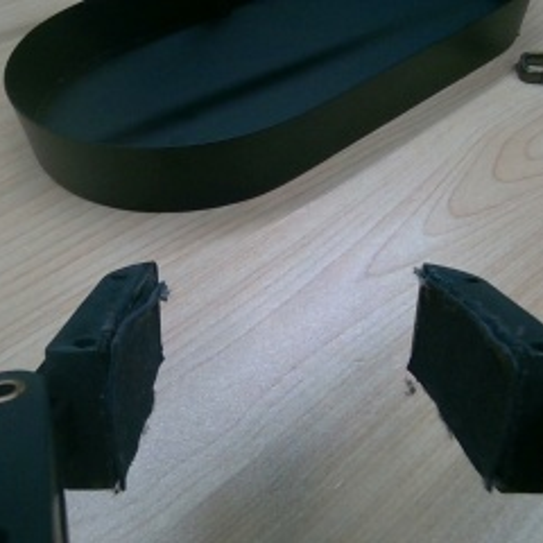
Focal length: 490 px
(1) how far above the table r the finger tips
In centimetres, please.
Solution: 4.1 cm
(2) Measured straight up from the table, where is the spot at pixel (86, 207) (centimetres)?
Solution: 0.0 cm
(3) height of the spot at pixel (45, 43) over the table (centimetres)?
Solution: 2.6 cm
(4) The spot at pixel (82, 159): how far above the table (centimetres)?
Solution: 2.3 cm
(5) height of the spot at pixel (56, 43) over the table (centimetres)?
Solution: 2.3 cm
